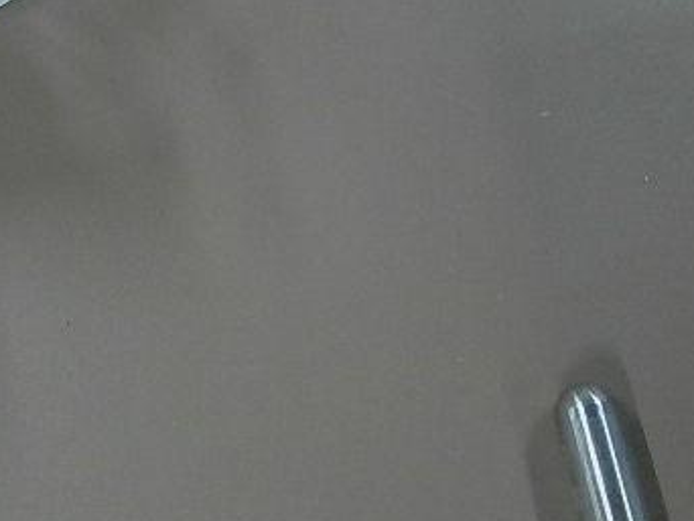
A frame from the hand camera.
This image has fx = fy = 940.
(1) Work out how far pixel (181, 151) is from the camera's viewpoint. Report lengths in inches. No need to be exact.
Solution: 15 inches
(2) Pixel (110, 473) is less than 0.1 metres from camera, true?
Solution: no
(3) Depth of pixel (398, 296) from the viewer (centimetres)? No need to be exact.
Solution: 38 centimetres
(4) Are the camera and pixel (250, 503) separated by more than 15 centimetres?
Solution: yes
